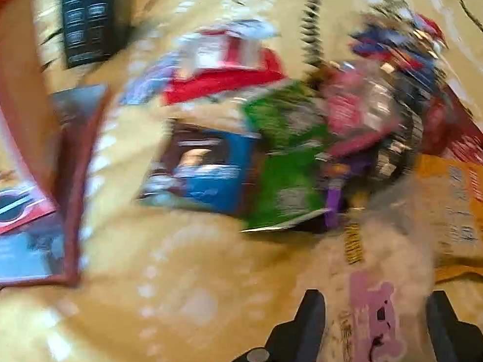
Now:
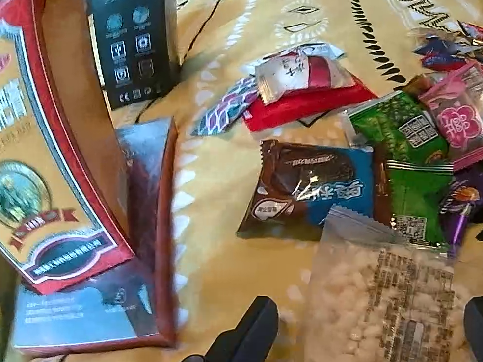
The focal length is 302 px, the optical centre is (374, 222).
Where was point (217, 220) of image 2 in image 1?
[122, 184]
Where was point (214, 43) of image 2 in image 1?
[167, 8]
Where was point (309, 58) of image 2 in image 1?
[229, 39]
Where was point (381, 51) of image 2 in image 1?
[315, 32]
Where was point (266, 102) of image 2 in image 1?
[184, 78]
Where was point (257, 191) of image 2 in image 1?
[150, 165]
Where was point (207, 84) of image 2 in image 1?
[144, 53]
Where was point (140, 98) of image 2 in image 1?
[89, 60]
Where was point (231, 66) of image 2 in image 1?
[170, 36]
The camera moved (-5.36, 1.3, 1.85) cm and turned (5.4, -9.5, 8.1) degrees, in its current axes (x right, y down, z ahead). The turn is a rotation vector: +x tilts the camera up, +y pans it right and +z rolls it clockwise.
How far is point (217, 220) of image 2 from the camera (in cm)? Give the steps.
In image 1: (122, 184)
Lens distortion: too large to triangulate
Depth ≈ 15.6 cm
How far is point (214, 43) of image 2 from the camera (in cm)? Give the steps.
In image 1: (167, 8)
Lens distortion: too large to triangulate
Depth ≈ 29.0 cm
